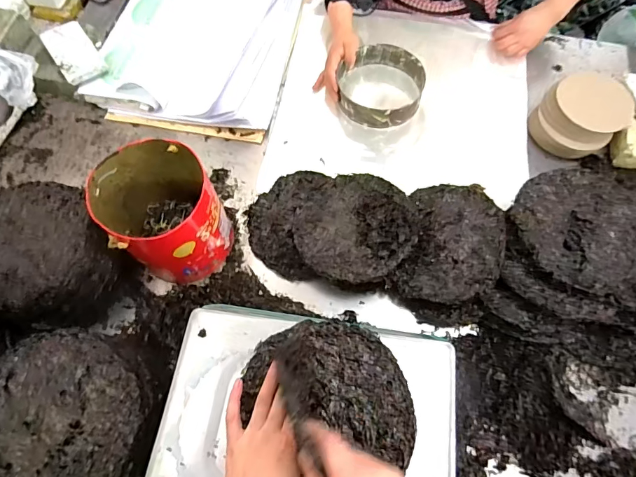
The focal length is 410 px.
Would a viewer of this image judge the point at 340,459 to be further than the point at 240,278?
No

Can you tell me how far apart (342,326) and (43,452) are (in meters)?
0.348

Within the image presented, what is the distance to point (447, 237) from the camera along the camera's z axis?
65.8 centimetres

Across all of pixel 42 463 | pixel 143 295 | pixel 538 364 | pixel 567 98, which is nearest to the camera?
pixel 42 463

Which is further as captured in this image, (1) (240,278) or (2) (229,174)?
(2) (229,174)

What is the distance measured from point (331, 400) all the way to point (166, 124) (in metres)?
0.663

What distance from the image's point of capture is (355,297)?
2.282 ft

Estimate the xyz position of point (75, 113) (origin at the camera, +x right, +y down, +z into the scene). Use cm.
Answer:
(-50.5, -26.1, 86.6)

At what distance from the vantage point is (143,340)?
64.5 cm

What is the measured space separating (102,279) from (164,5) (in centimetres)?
66.3

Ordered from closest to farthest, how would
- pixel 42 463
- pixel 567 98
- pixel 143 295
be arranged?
1. pixel 42 463
2. pixel 143 295
3. pixel 567 98

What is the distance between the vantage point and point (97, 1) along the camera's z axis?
3.071 ft

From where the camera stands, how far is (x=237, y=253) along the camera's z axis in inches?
28.71

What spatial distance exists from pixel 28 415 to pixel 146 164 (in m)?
0.365

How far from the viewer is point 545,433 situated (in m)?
0.587

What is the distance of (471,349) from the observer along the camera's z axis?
65.0 centimetres

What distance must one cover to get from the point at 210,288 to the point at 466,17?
84.0 centimetres

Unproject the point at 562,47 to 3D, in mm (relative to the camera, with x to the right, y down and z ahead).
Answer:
(568, -443, 929)

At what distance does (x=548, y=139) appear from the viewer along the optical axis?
2.594 ft

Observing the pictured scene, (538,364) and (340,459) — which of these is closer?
(340,459)

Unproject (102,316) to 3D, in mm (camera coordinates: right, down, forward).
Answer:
(-349, 126, 676)

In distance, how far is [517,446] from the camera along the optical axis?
587mm

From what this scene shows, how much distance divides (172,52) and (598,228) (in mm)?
860
